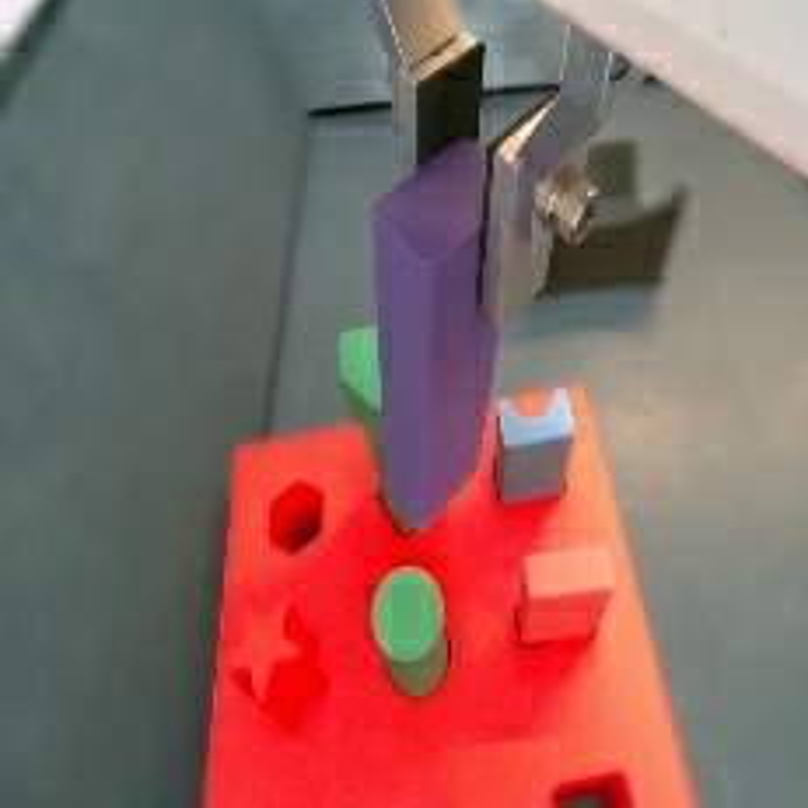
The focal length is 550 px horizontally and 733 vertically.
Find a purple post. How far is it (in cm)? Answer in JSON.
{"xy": [435, 341], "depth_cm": 13.8}
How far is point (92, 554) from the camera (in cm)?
29.5
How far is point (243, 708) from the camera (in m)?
0.280
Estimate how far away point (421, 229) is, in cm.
12.9
